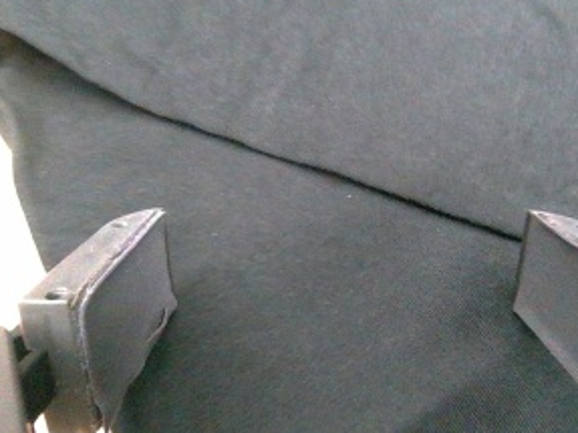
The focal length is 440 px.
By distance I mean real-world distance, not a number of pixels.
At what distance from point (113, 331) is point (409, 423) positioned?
0.180 ft

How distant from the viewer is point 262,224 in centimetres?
10.2

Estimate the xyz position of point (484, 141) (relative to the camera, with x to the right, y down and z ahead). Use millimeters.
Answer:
(50, -19, 109)

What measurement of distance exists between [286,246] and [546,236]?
52mm

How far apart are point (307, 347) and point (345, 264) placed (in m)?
0.020

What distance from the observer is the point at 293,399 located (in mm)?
83

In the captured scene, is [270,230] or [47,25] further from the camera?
[47,25]

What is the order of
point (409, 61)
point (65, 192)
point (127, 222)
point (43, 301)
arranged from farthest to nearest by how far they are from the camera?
1. point (409, 61)
2. point (65, 192)
3. point (127, 222)
4. point (43, 301)

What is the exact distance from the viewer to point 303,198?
4.12 inches

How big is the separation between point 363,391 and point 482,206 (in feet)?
0.165

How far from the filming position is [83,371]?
0.063m

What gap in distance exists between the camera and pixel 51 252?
0.326 feet

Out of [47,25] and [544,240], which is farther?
[47,25]

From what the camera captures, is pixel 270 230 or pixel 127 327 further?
pixel 270 230

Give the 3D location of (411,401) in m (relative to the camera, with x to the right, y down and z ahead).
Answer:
(0.023, 0.035, 0.082)

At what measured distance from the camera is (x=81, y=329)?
6.2 cm

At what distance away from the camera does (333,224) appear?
0.332ft

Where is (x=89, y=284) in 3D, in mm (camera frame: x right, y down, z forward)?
(-29, 10, 65)

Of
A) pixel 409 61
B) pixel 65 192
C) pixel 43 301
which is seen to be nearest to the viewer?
pixel 43 301

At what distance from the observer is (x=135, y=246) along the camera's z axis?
0.076m

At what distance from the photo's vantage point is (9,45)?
5.21 inches

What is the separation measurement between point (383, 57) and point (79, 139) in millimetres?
89

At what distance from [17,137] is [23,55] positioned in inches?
1.35
